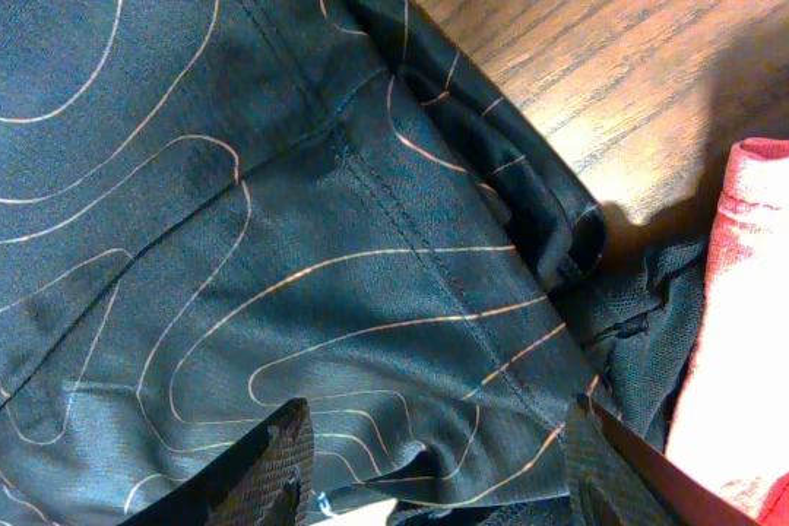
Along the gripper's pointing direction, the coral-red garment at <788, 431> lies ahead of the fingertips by 54 millimeters.
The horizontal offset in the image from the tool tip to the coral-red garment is 123 millimeters right.
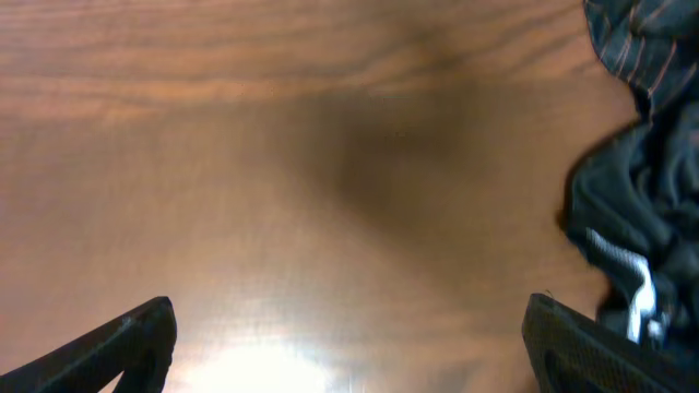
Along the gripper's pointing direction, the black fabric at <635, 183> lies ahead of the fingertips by 136 millimeters.
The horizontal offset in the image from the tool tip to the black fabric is 183 millimeters right.
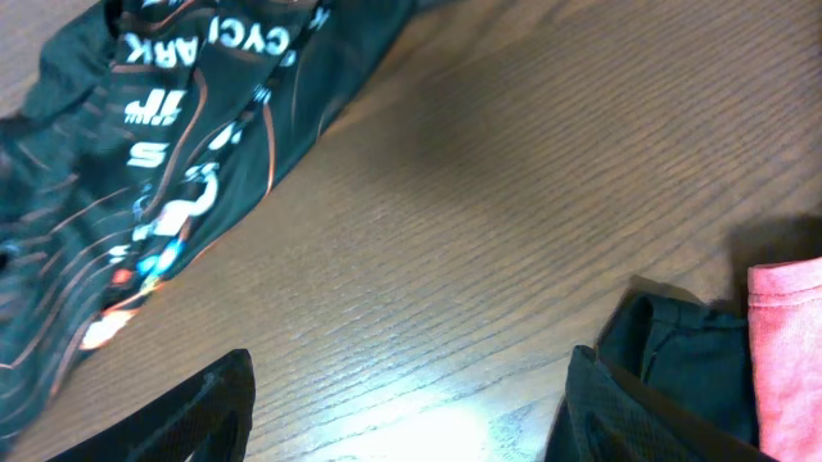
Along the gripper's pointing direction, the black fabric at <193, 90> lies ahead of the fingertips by 161 millimeters.
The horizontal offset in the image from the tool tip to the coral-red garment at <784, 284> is 168 millimeters right.
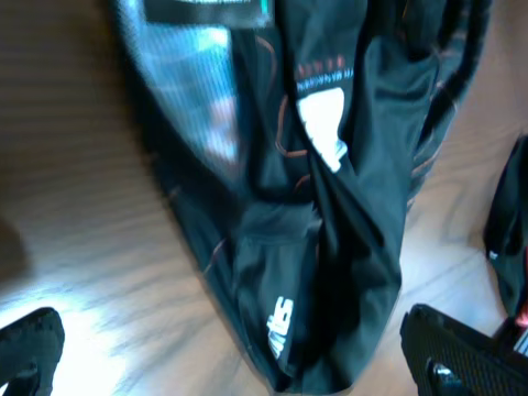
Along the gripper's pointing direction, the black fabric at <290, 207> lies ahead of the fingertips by 75 millimeters.
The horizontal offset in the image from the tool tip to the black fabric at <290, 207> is 27 millimeters right.
